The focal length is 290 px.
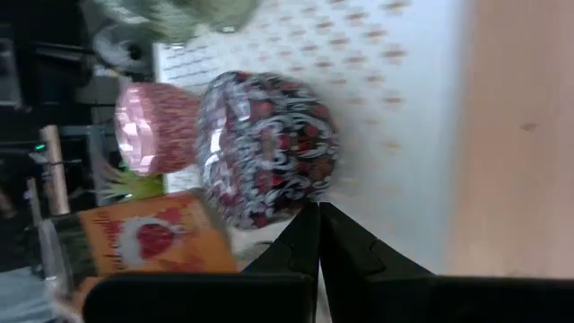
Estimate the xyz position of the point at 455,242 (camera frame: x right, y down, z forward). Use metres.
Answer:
(0.054, 0.026, 0.095)

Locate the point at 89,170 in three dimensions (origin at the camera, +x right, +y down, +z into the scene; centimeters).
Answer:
(-190.5, 6.1, 273.4)

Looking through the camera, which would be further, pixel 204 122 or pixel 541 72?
pixel 204 122

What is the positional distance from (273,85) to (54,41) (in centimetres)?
355.0

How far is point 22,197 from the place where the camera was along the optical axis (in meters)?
2.49

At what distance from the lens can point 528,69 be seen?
85mm

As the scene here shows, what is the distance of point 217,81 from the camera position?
0.12 m

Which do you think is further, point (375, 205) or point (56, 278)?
point (56, 278)

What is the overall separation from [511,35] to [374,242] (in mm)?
73

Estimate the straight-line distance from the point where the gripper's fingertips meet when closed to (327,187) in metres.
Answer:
0.02

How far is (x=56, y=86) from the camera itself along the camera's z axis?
106.38 inches

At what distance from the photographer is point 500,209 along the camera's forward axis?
0.307ft

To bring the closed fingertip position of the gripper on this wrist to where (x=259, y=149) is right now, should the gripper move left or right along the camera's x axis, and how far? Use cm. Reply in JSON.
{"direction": "left", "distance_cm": 2.1}

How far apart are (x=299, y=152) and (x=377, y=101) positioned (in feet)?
0.12

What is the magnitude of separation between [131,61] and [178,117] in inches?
98.40

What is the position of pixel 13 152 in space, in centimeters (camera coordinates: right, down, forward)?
(-229.6, -10.4, 239.3)

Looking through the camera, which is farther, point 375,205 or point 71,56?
point 71,56

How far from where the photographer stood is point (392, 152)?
0.349 feet

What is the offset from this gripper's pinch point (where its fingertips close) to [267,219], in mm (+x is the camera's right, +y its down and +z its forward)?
(-18, 2, 1)

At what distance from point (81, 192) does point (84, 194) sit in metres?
0.03

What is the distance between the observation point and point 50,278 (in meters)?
0.15

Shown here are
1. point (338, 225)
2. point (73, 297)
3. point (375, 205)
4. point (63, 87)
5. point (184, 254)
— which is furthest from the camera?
point (63, 87)

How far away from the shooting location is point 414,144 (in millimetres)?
100

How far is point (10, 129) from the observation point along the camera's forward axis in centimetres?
235.9

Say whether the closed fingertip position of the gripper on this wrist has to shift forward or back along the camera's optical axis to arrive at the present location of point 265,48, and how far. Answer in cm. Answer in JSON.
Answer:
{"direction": "forward", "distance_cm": 3.9}

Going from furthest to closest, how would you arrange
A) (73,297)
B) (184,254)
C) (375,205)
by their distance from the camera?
1. (184,254)
2. (73,297)
3. (375,205)

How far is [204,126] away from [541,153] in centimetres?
12.2
